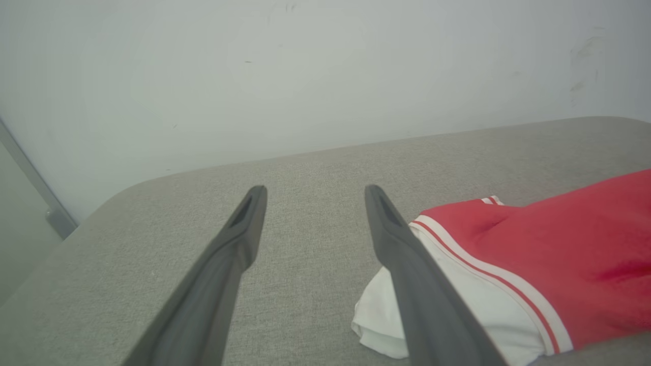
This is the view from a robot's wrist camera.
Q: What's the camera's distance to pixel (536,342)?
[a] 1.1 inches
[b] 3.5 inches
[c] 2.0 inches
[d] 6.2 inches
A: d
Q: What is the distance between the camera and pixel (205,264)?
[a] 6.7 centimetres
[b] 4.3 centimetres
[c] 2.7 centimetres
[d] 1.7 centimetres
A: a
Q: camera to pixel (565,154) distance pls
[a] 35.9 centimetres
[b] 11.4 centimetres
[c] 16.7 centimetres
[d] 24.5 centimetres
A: a
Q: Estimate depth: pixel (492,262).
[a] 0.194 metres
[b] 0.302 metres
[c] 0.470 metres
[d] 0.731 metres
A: a
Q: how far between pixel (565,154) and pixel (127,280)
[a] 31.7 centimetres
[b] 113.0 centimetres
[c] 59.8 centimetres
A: c
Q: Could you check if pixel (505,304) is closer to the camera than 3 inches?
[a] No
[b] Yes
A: a
